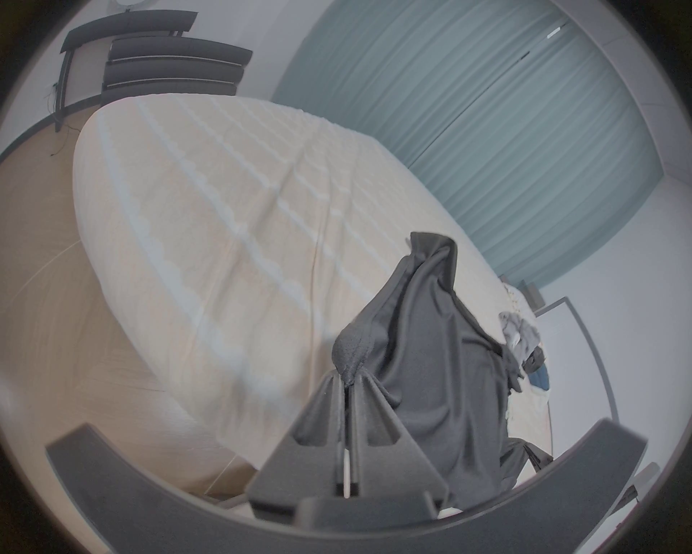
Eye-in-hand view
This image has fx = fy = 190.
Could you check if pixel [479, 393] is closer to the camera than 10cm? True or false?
false
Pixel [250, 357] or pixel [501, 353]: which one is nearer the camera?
pixel [250, 357]
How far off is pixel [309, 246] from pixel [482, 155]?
165.9cm
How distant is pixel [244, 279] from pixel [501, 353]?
53.1cm
